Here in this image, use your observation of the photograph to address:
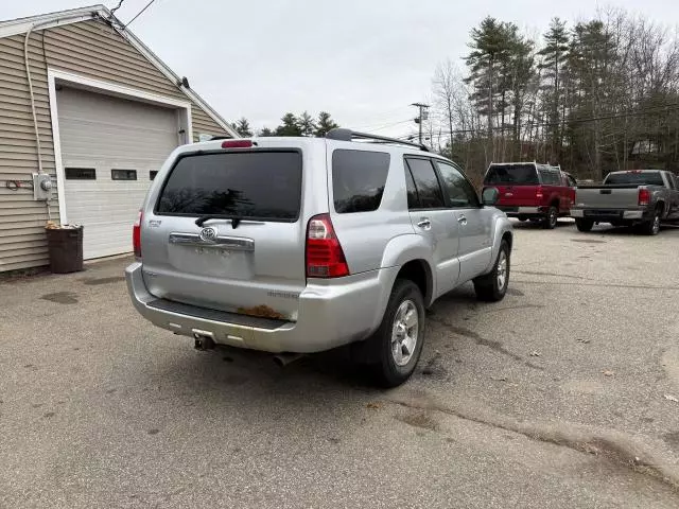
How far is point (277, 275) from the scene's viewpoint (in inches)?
118

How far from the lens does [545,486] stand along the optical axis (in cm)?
253

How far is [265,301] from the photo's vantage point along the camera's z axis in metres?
3.05

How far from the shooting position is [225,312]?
3289 mm

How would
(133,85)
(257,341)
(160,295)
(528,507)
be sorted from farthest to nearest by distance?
1. (133,85)
2. (160,295)
3. (257,341)
4. (528,507)

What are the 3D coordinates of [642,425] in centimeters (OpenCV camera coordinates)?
(192, 108, 313)

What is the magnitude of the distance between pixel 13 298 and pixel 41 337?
2207 millimetres

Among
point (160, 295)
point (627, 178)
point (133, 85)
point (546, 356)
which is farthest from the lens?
point (627, 178)

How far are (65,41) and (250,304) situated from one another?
8053 mm

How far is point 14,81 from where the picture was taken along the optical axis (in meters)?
7.90

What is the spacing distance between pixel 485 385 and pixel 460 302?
251cm

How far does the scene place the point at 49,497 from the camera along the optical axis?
96.9 inches

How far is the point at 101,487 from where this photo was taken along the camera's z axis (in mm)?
2539

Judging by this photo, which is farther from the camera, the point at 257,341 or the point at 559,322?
the point at 559,322

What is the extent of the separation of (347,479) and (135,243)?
231cm

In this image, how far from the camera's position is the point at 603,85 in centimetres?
3653

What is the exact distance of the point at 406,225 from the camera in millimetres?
3705

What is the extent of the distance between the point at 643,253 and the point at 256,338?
9815mm

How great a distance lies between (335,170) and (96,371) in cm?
266

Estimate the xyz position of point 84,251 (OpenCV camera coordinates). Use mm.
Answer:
(-4875, -51, 9461)

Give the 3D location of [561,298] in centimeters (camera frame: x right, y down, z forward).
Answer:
(288, 57, 642)

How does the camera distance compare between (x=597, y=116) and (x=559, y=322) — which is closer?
(x=559, y=322)

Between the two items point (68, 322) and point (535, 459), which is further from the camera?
point (68, 322)
